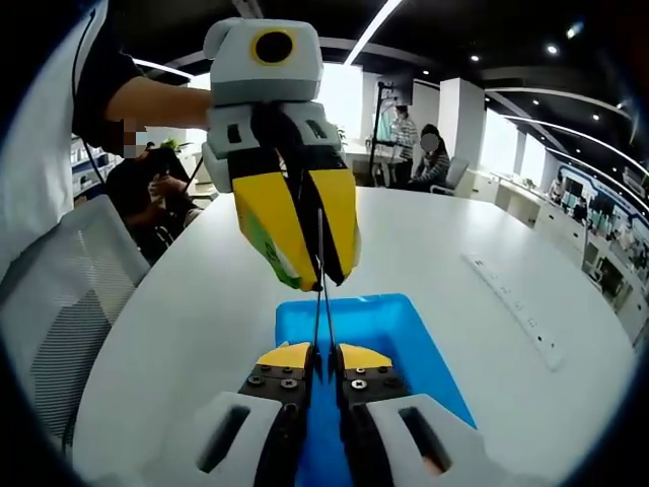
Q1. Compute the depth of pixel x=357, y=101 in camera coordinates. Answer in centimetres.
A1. 330 centimetres

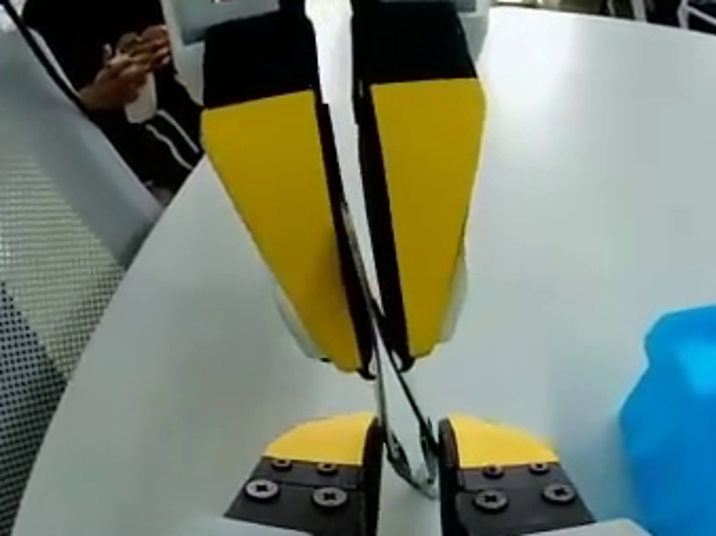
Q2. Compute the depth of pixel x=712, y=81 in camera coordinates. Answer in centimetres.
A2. 35 centimetres

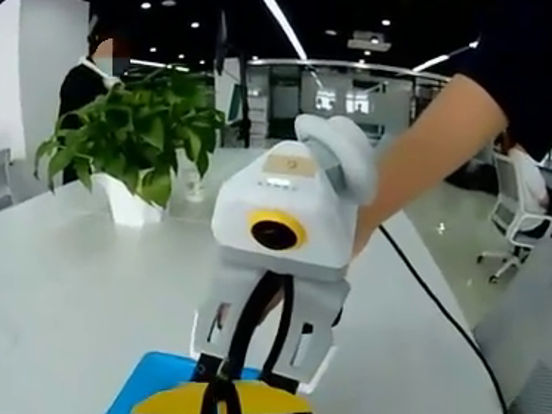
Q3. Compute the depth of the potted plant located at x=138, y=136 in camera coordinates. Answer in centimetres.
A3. 50 centimetres

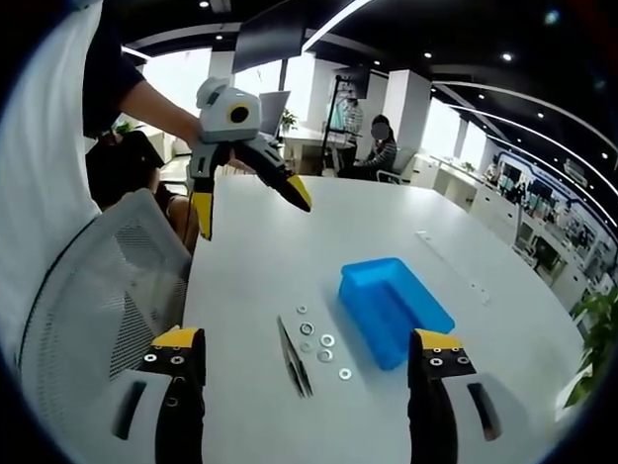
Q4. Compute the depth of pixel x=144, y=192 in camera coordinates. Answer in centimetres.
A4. 25 centimetres

